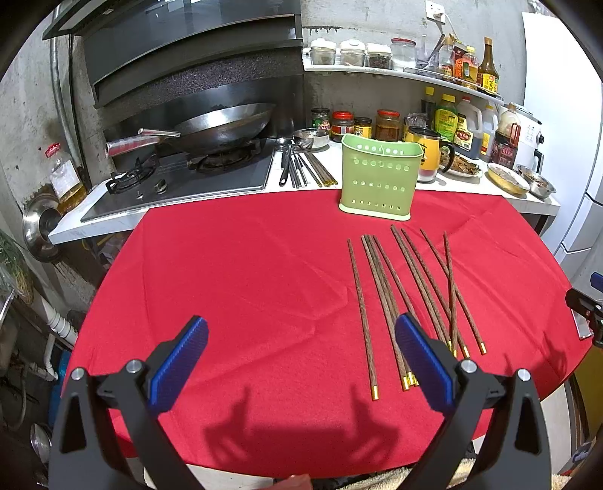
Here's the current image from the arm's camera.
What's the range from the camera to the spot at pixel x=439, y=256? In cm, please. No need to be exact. 33 centimeters
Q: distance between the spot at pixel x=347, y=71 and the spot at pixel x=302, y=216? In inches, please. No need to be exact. 20 inches
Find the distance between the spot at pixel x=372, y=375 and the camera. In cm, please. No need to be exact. 22 centimeters
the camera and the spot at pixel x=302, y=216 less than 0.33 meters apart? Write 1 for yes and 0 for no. 0
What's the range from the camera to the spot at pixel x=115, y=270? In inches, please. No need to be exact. 14 inches
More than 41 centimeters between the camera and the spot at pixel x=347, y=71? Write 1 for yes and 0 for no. 1
